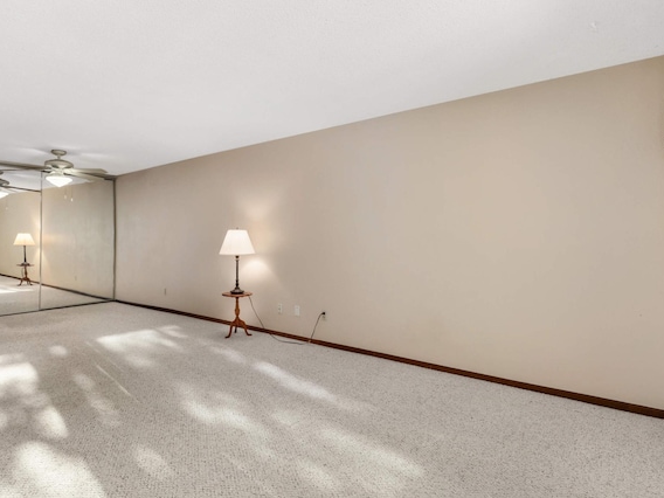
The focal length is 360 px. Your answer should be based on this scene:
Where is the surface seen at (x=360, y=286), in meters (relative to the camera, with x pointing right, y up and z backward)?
(0.29, -0.38, -3.64)

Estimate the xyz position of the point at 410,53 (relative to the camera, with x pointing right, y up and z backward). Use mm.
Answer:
(509, 1262, -2321)

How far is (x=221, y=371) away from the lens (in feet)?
10.2

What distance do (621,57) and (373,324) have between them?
2.78 metres

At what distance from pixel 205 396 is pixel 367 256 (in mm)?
1885

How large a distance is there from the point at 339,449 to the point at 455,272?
1753mm

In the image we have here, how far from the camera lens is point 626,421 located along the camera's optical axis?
89.3 inches

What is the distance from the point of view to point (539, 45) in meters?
2.23

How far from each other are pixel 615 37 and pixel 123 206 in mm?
6873

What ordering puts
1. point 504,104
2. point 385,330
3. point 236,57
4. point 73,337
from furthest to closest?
point 73,337 → point 385,330 → point 504,104 → point 236,57

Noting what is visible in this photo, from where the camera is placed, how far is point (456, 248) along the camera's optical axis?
3073mm

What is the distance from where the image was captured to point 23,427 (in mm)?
2156

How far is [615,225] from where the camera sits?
8.05ft

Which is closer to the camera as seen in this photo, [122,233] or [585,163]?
[585,163]

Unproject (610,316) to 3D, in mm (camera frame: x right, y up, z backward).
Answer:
(1924, -464, -2476)

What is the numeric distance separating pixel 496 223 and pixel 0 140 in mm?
5439

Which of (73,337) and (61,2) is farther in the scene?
(73,337)

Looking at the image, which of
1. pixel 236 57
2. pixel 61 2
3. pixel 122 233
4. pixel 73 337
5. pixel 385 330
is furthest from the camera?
pixel 122 233

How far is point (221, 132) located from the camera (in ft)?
13.2

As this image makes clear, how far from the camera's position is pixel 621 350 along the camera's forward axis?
245cm

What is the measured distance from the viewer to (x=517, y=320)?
281cm

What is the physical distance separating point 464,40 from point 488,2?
0.34 m
